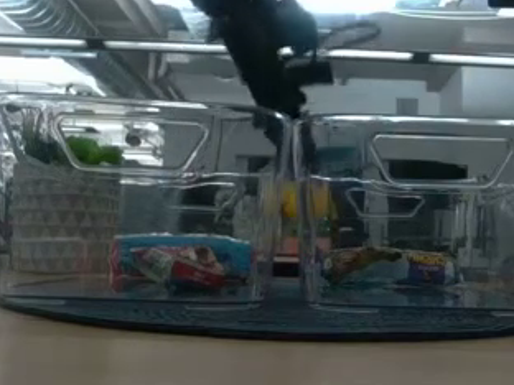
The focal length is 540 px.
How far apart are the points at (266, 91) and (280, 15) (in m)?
0.109
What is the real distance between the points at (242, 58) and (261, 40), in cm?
3.2
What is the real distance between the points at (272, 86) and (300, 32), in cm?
10.3
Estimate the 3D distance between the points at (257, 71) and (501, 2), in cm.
29.9
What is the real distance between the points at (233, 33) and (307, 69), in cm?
10.3
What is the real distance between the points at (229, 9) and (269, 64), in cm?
8.5
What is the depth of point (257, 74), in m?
0.682
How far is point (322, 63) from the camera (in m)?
0.679
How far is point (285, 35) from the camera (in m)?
0.712
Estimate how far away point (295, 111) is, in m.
0.624
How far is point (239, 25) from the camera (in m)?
0.671
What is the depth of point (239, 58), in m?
0.683
